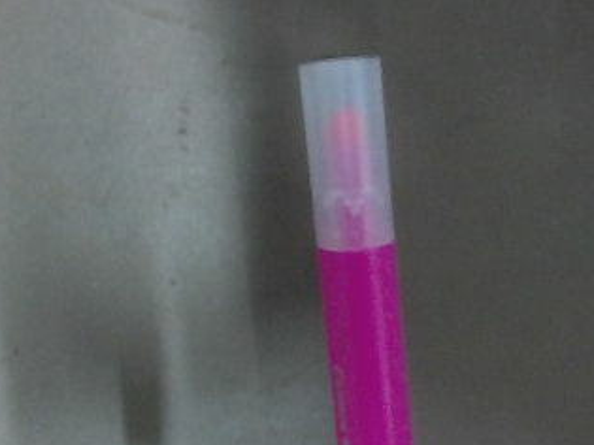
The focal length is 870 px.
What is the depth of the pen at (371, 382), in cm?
16.7
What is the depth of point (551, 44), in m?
0.172
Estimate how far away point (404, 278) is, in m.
0.180
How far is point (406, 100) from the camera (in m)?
0.173
